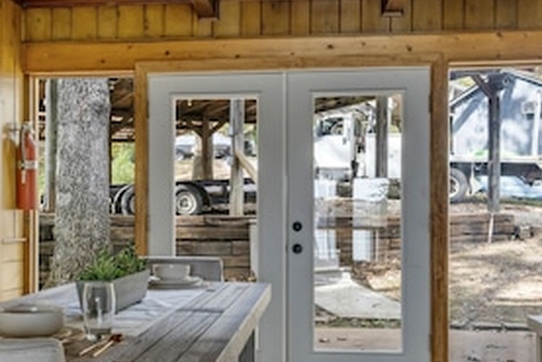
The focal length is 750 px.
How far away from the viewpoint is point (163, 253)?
4669mm

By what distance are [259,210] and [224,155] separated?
41 centimetres

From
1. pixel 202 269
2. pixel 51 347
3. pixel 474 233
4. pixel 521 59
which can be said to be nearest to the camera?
pixel 51 347

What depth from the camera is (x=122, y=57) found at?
474 centimetres

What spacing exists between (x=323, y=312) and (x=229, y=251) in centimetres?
70

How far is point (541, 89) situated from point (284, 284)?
6.92 m

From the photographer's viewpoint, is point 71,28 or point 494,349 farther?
point 494,349

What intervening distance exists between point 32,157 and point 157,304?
2419mm

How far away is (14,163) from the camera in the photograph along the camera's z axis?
4527mm

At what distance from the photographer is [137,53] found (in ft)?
15.5

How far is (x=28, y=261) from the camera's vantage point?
4.67m

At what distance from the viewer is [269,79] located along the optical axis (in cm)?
472

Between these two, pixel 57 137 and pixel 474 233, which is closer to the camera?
pixel 57 137

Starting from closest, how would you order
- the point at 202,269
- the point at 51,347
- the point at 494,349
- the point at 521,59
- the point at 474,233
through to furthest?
the point at 51,347, the point at 202,269, the point at 521,59, the point at 494,349, the point at 474,233

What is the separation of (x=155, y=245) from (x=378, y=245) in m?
1.39

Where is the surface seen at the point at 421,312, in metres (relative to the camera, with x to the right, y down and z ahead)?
(0.91, 0.80, 4.62)

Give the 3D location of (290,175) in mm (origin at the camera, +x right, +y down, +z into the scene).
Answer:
(114, -33, 4701)

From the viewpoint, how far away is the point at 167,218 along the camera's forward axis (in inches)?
185

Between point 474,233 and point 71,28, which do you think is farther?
point 474,233

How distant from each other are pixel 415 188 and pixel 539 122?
6.44 meters

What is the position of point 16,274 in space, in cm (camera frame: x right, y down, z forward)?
(-159, 59, 455)

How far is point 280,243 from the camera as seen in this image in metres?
4.69

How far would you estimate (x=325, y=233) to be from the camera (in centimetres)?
470
